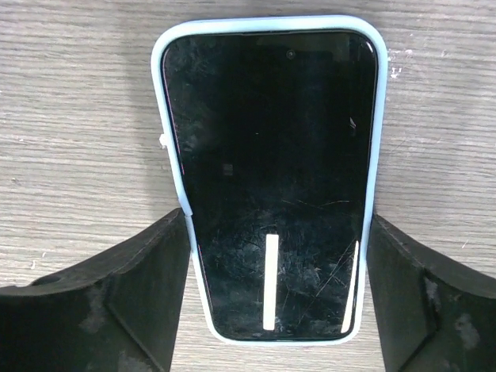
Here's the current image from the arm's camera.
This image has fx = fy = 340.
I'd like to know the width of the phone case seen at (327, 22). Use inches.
3.0in.

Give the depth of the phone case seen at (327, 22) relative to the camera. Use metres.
0.106m.

